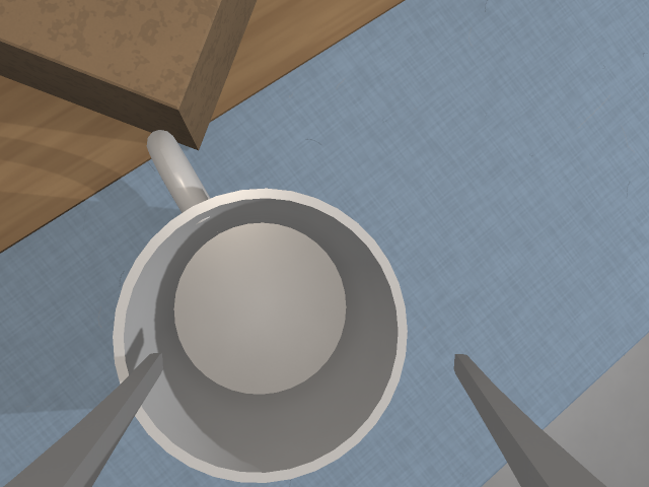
axial distance tip to the mug at (259, 329) - 10 cm.
fingertip-to-pixel (381, 393) distance - 4 cm.
offset from gripper axis to pixel (163, 201) - Left by 7 cm / up by 3 cm.
